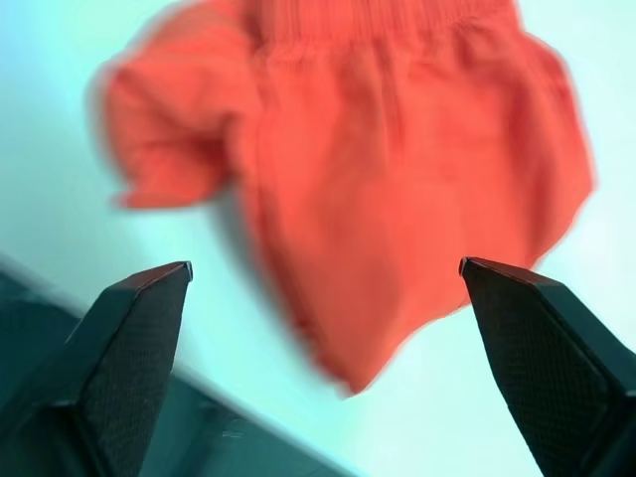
1. Which is more close to camera, the spot at pixel column 417, row 137 or the spot at pixel column 514, row 296?
the spot at pixel column 514, row 296
2. The spot at pixel column 296, row 376 nearer to the lens than the spot at pixel column 550, row 284?
no
3. How far does the spot at pixel column 205, row 313 lie from the point of view of this shot?
0.162 meters
